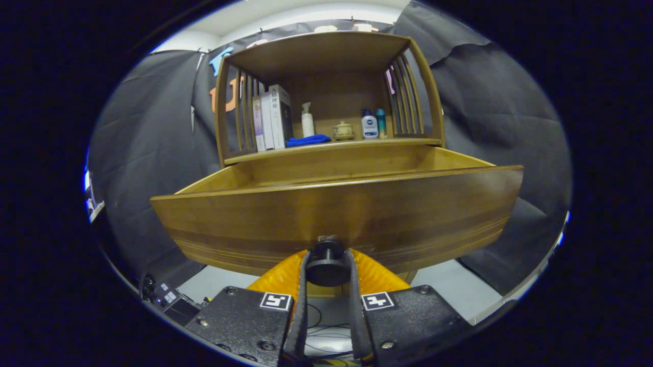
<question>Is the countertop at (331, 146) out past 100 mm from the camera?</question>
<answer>yes</answer>
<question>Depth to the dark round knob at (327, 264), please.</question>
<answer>101 mm</answer>
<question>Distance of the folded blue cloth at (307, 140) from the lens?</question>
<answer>527 mm</answer>
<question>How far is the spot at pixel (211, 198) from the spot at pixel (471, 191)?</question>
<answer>268 mm</answer>
